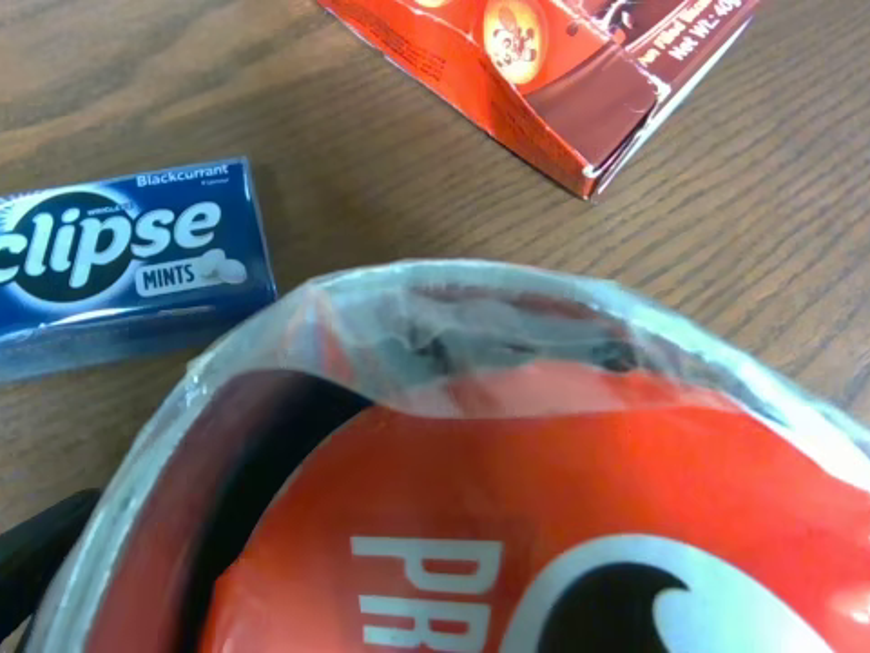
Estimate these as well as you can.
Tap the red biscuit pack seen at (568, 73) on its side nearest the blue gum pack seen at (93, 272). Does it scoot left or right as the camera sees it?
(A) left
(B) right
B
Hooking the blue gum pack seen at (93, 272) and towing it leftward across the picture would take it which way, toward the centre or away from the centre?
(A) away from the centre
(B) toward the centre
A
